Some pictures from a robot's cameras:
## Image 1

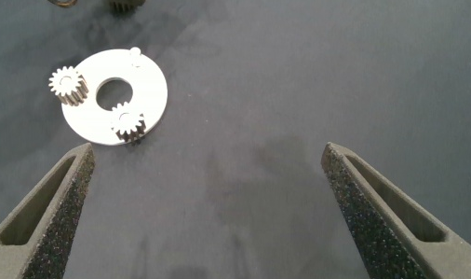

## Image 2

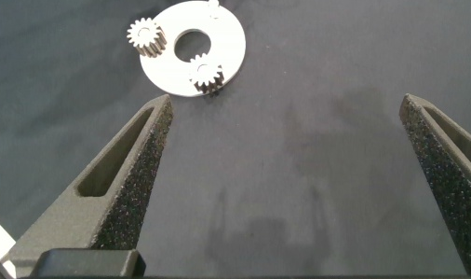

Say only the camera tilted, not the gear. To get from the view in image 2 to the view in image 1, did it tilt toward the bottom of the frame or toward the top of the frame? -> toward the top of the frame
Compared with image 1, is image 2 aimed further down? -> yes
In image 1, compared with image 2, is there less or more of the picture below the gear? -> less
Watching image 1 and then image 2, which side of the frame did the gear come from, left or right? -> left
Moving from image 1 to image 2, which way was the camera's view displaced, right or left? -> left
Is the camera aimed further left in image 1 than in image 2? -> no
